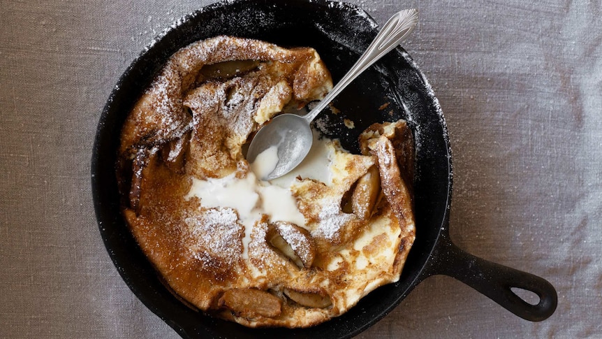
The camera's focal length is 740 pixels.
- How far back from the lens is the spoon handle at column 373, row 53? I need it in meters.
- 0.548 meters
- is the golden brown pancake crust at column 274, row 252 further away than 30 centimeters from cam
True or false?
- True
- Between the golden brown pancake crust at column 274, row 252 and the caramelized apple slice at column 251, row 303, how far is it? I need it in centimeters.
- 4.1 centimeters
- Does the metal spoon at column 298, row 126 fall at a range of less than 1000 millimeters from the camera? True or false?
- True
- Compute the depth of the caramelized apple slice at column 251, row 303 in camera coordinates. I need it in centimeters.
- 54.6 centimeters
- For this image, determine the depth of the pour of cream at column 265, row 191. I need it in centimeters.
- 56.6 centimeters
